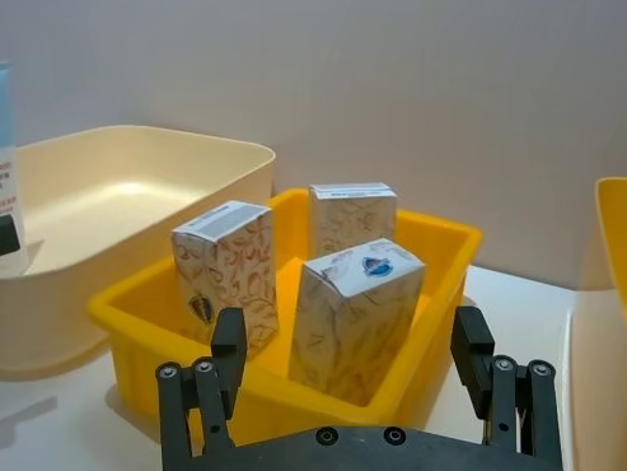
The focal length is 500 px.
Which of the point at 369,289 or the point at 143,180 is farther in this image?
the point at 143,180

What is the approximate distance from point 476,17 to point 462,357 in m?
0.356

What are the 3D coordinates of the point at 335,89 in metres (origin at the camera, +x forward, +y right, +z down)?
(0.504, 0.022, -0.148)

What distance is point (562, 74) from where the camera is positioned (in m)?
0.405

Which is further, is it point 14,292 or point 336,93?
point 336,93

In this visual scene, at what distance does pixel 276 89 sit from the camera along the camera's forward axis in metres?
0.536

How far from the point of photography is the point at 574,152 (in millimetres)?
423

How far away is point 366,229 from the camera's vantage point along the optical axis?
1.228 ft

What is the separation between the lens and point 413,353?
25.7 centimetres

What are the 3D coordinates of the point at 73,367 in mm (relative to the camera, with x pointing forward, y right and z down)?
(339, -162, 89)

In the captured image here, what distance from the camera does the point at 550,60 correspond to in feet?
1.333

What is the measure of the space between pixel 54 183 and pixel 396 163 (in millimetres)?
380

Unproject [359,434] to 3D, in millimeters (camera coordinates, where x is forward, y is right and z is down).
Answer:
(122, 11, 48)

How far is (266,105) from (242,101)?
32 millimetres

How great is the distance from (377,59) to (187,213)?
0.232m

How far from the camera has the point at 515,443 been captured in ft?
0.415

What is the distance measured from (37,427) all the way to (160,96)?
43.2 cm

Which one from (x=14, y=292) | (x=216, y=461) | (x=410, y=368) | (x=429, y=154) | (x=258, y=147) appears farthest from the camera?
(x=258, y=147)

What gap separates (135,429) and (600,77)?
0.425 metres

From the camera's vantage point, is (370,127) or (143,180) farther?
(143,180)

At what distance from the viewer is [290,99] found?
1.747 ft

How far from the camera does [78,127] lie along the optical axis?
712 millimetres

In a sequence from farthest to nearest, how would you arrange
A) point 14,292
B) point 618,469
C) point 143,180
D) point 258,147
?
point 143,180
point 258,147
point 14,292
point 618,469
